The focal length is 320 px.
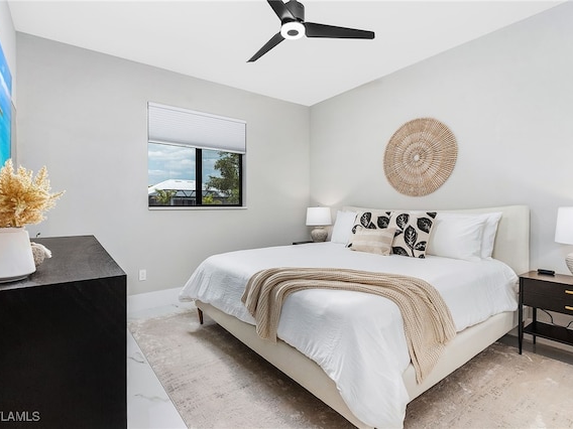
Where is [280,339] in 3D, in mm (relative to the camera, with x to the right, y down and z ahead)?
(-29, 704, 1782)

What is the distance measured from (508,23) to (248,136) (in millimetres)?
2871

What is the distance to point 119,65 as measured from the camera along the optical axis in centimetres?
326

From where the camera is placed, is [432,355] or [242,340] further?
[242,340]

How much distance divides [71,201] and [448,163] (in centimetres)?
363

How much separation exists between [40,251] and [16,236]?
298 millimetres

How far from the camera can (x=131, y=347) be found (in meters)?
2.44

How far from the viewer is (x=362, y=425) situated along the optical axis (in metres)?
1.34

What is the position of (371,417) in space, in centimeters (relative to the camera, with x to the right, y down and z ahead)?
(35, 83, 129)

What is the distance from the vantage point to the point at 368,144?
3862 mm

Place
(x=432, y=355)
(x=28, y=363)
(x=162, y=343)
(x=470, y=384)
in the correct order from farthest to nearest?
1. (x=162, y=343)
2. (x=470, y=384)
3. (x=432, y=355)
4. (x=28, y=363)

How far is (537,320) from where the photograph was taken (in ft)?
8.28

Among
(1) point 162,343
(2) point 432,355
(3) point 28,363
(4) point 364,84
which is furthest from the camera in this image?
(4) point 364,84

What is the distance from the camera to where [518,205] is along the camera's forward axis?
8.40 feet

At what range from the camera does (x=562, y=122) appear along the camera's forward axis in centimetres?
238

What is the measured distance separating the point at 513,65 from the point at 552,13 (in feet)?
1.32

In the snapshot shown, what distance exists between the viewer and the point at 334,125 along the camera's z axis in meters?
4.36

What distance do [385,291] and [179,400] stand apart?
131 centimetres

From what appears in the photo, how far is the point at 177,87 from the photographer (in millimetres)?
3594

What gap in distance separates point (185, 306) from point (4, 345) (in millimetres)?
2713

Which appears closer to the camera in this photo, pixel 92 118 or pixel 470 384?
pixel 470 384

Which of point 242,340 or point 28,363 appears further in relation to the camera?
point 242,340

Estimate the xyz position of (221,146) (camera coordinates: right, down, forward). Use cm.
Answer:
(-80, -85, 396)
